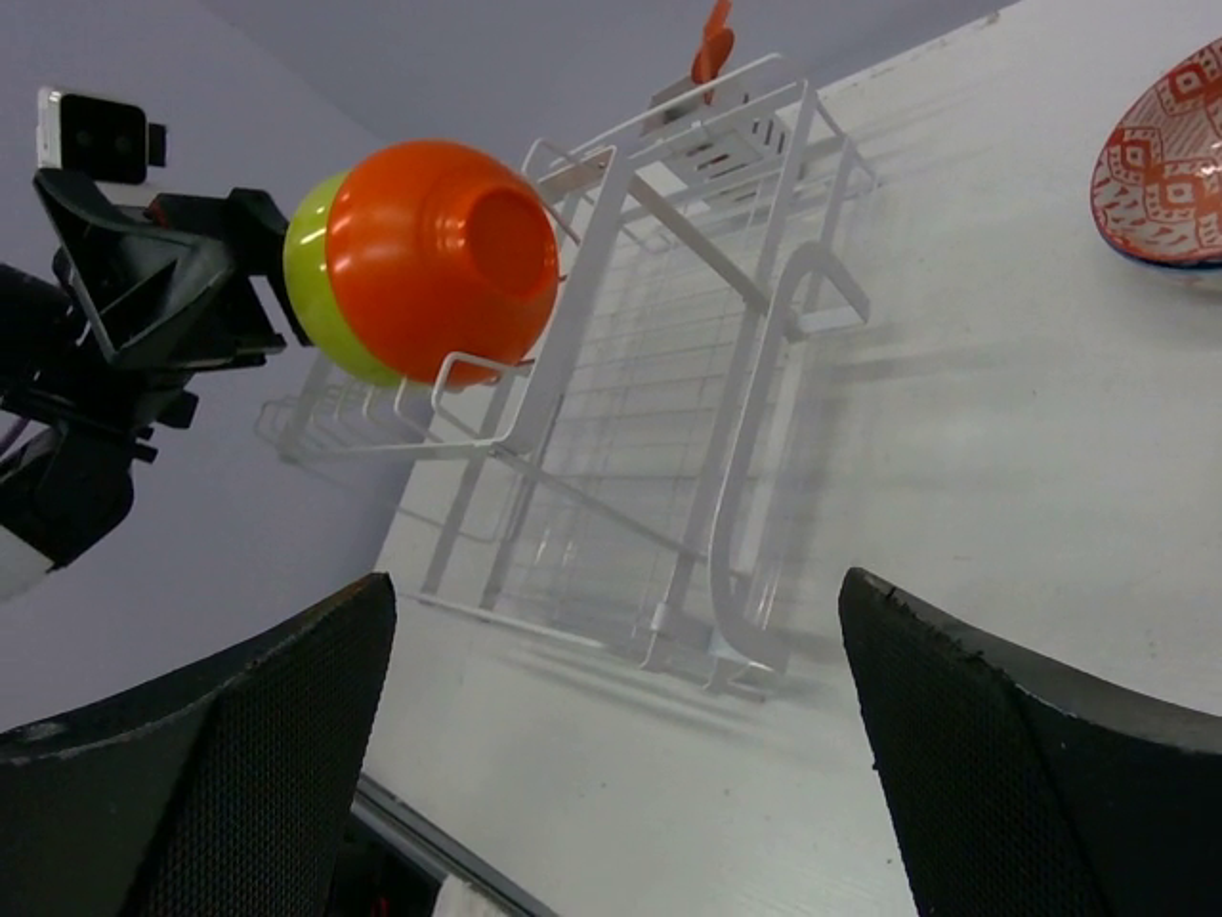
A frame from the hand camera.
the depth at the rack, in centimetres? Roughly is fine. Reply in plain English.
65 centimeters, roughly.
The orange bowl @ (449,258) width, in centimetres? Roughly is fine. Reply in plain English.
It's about 10 centimeters across.
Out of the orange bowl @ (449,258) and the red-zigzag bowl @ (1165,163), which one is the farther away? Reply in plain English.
That would be the red-zigzag bowl.
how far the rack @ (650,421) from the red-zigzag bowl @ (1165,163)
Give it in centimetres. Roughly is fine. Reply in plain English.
~39 centimeters
